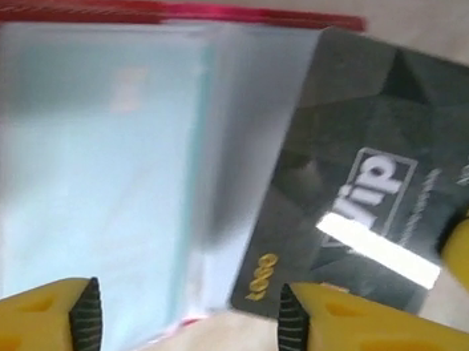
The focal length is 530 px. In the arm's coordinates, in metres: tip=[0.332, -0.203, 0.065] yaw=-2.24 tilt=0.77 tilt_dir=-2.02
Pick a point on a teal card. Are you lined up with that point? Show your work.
Teal card: at (101, 177)
Going straight down, the gripper lands at: (68, 221)
Error right in the picture ≈ 0.009 m
Error up in the picture ≈ 0.008 m
Picture right, in the arm's axes = (cos(yaw), sin(yaw)) = (cos(-2.24), sin(-2.24)) = (-0.620, -0.784)
Picture up, in the arm's axes = (-sin(yaw), cos(yaw)) = (0.784, -0.620)
Move = error right × picture right + error up × picture up = 0.009 × (-0.620, -0.784) + 0.008 × (0.784, -0.620) = (0.001, -0.012) m
Target = tip + move = (0.332, -0.203) + (0.001, -0.012) = (0.333, -0.215) m
Distance to move = √(0.001² + (-0.012)²) = 0.012 m
Lined up (within 0.02 m)? 0.012 < 0.02, so yes
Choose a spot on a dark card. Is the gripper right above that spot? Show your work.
Dark card: at (376, 177)
Going straight down, the gripper lands at: (68, 221)
Error right in the picture ≈ 0.069 m
Error up in the picture ≈ 0.003 m
Picture right, in the arm's axes = (cos(yaw), sin(yaw)) = (cos(-2.24), sin(-2.24)) = (-0.620, -0.784)
Picture up, in the arm's axes = (-sin(yaw), cos(yaw)) = (0.784, -0.620)
Move = error right × picture right + error up × picture up = 0.069 × (-0.620, -0.784) + 0.003 × (0.784, -0.620) = (-0.040, -0.056) m
Target = tip + move = (0.332, -0.203) + (-0.040, -0.056) = (0.292, -0.259) m
Distance to move = √((-0.040)² + (-0.056)²) = 0.069 m
Lined up (within 0.02 m)? 0.069 ≥ 0.02, so no
